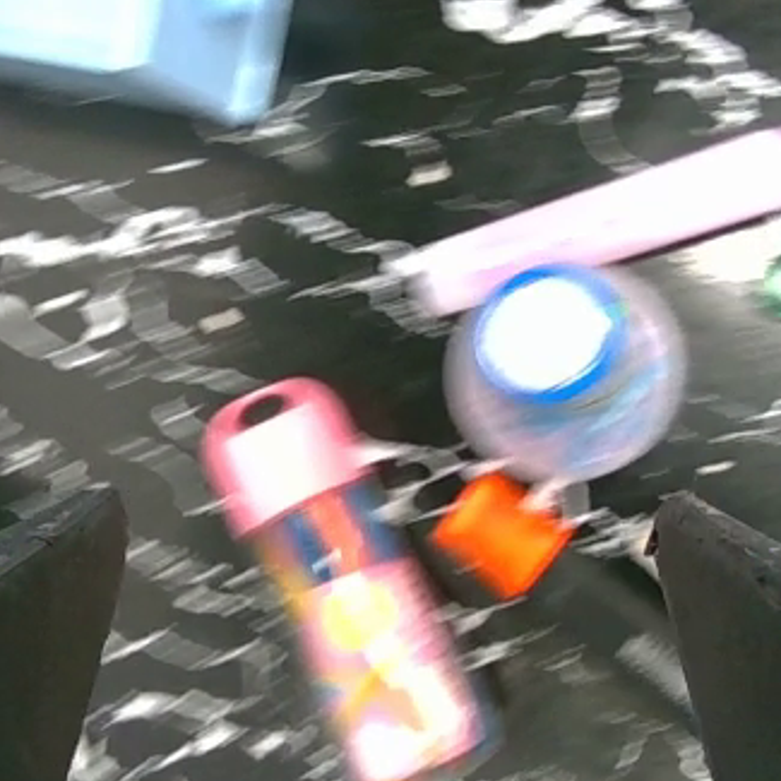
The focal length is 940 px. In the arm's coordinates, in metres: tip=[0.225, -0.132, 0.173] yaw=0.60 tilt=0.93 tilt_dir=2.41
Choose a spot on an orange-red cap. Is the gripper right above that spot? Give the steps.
Orange-red cap: pixel (508, 539)
Spot straight below the gripper: (541, 478)
Offset right in the picture ≈ -0.009 m
Offset up in the picture ≈ -0.018 m
Picture right, in the arm's axes = (cos(yaw), sin(yaw)) = (cos(0.60), sin(0.60)) = (0.825, 0.565)
Picture up, in the arm's axes = (-sin(yaw), cos(yaw)) = (-0.565, 0.825)
Move = offset right · picture right + offset up · picture up = -0.009 · (0.825, 0.565) + (-0.018) · (-0.565, 0.825) = (0.003, -0.020) m
Target = tip + move = (0.225, -0.132) + (0.003, -0.020) = (0.228, -0.152) m
Length of the move = √(0.003² + (-0.020)²) = 0.02022 m
Lined up (within 0.02 m)? 0.02022 ≥ 0.02, so no
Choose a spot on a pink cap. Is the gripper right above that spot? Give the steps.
Pink cap: pixel (267, 464)
Spot straight below the gripper: (541, 478)
Offset right in the picture ≈ -0.080 m
Offset up in the picture ≈ 0.004 m
Picture right, in the arm's axes = (cos(yaw), sin(yaw)) = (cos(0.60), sin(0.60)) = (0.825, 0.565)
Picture up, in the arm's axes = (-sin(yaw), cos(yaw)) = (-0.565, 0.825)
Move = offset right · picture right + offset up · picture up = -0.080 · (0.825, 0.565) + 0.004 · (-0.565, 0.825) = (-0.068, -0.042) m
Target = tip + move = (0.225, -0.132) + (-0.068, -0.042) = (0.157, -0.174) m
Length of the move = √((-0.068)² + (-0.042)²) = 0.080 m
Lined up (within 0.02 m)? 0.080 ≥ 0.02, so no
